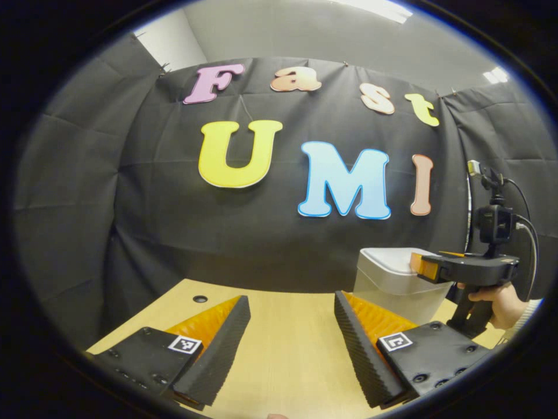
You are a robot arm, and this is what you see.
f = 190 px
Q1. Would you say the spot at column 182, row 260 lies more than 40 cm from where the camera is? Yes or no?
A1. Yes.

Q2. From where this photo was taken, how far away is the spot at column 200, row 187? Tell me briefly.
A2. 69.0 cm.

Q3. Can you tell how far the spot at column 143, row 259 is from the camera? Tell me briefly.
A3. Looks like 70.3 cm.

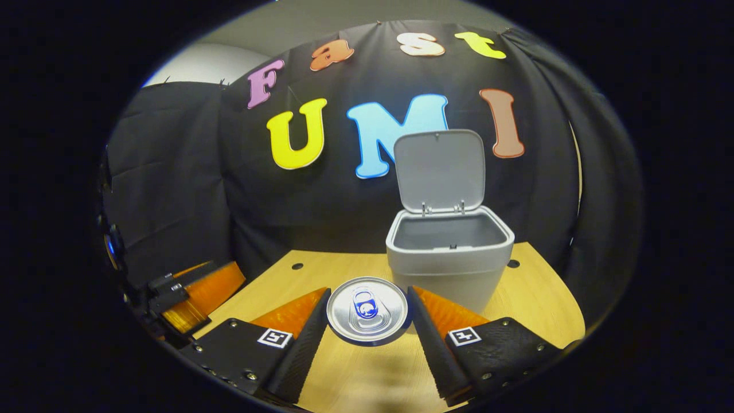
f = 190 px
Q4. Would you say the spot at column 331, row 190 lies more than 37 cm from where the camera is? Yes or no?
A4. Yes.

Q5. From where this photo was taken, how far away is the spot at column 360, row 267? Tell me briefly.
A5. 65.2 cm.

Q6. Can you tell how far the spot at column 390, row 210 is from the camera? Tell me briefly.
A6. Looks like 63.4 cm.

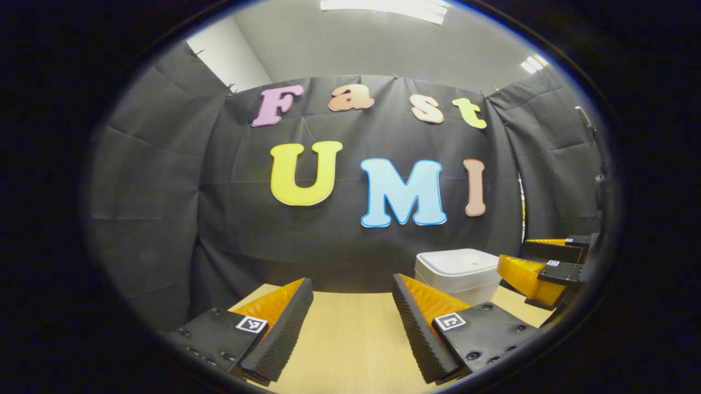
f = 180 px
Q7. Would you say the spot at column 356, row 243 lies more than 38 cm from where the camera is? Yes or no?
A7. Yes.

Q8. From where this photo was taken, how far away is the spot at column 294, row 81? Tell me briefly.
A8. 82.9 cm.

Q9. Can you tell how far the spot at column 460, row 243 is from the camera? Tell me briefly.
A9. Looks like 75.6 cm.

